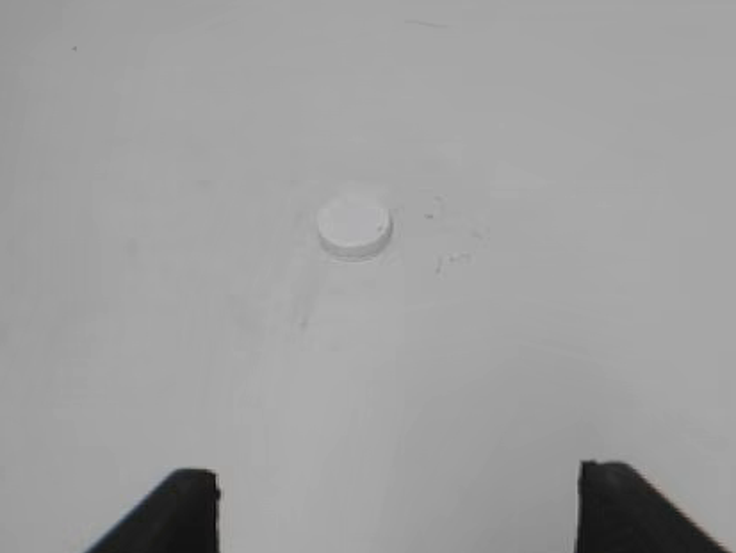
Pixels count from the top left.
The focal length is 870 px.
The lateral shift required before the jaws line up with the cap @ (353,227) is 18 mm left.
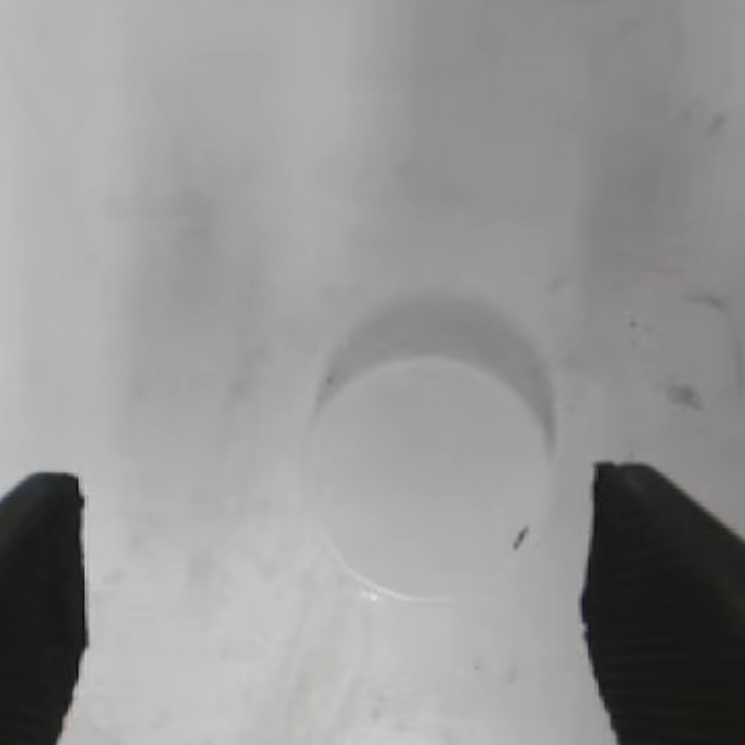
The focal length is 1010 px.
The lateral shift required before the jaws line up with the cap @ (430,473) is 15 mm right.
